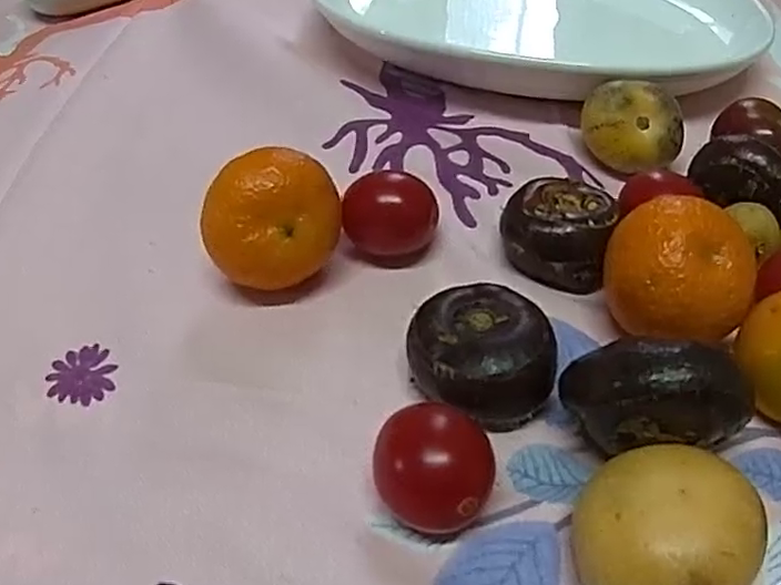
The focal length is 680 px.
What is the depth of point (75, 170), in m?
0.249
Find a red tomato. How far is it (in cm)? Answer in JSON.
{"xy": [429, 457], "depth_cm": 15.4}
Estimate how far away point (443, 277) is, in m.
0.222
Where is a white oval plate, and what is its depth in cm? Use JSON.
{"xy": [516, 7], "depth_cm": 35.3}
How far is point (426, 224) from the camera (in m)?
0.216
